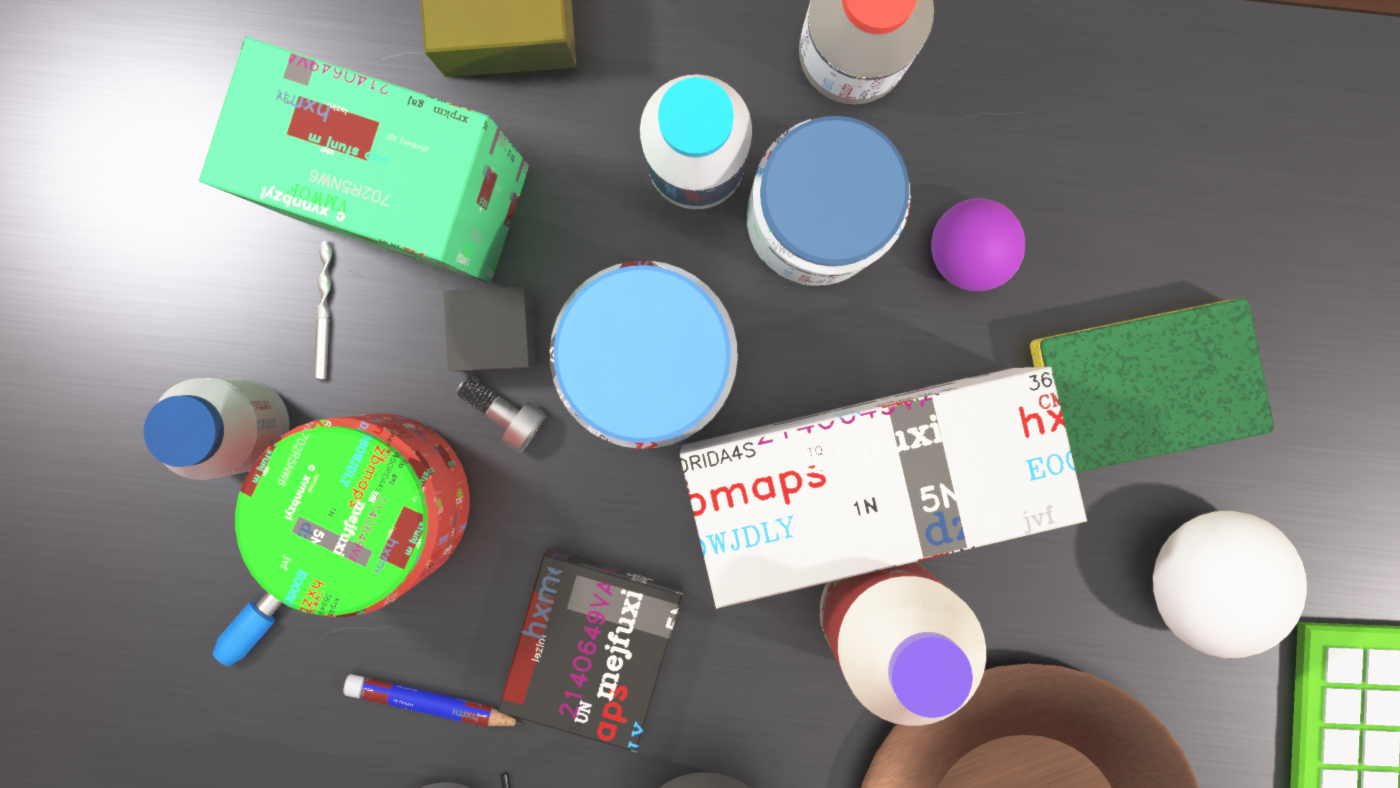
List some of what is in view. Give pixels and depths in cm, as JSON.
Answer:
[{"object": "box", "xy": [882, 483], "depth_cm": 69.6}, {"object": "bolt", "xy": [503, 413], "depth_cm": 77.6}]

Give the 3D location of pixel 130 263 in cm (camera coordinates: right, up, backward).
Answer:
(-27.1, 6.2, -79.2)

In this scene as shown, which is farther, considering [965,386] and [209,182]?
[965,386]

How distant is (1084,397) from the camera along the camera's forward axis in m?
0.763

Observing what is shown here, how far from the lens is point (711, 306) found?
692 millimetres

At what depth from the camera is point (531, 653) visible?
768 millimetres

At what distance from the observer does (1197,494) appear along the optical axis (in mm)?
793

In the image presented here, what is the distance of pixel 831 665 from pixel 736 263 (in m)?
0.197

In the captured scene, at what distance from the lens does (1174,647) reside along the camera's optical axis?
2.605 feet

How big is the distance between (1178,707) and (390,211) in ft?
1.438

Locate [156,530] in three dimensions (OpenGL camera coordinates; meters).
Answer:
(-0.259, -0.065, -0.793)

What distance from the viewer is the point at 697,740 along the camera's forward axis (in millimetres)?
794

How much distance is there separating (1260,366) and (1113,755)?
194mm

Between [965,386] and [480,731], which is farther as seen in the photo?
[480,731]

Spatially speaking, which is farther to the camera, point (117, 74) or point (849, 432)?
point (117, 74)

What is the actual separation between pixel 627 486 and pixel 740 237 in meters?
0.130

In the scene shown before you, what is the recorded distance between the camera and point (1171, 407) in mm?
764

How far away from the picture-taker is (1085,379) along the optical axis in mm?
763
